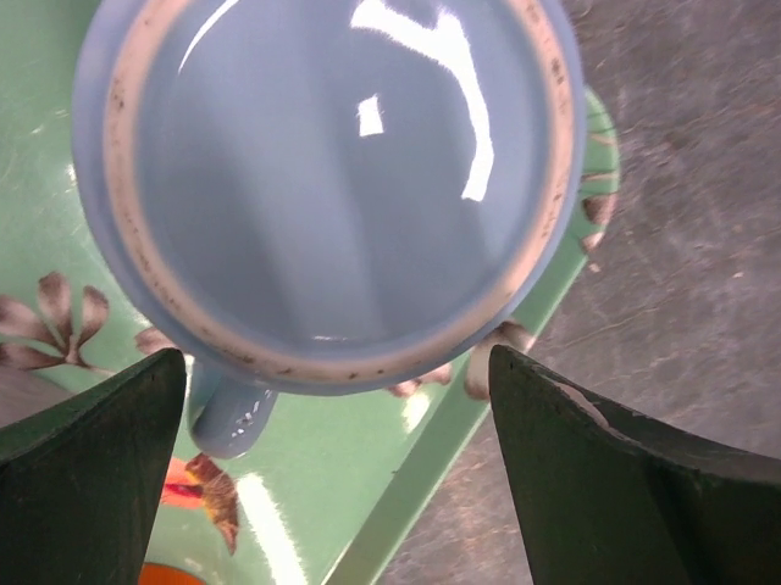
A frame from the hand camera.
**How far off are the gripper fingertips from the pale blue mug seen at (x=328, y=183), in mm? Answer 'not visible' if you can't see it.**
62 mm.

